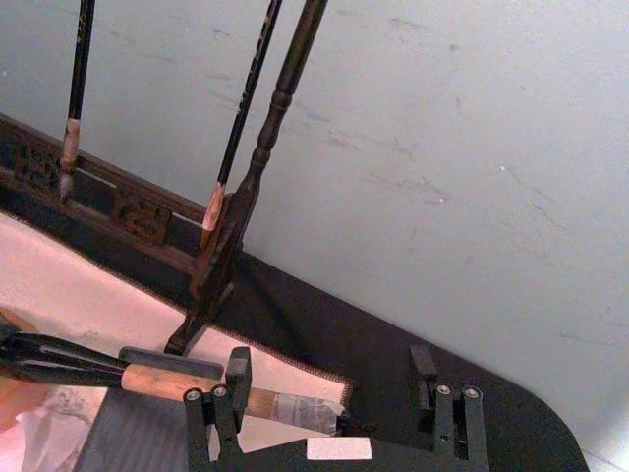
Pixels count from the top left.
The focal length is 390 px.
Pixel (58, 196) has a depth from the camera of 12.1 inches.
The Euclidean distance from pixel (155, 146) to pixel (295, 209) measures 7.4 inches.
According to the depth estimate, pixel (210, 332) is 13.1 inches from the camera.
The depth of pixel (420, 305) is 17.4 inches.
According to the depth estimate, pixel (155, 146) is 18.2 inches from the camera.
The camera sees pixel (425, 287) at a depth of 17.1 inches.
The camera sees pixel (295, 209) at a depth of 17.4 inches.
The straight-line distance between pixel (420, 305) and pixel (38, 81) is 21.2 inches.
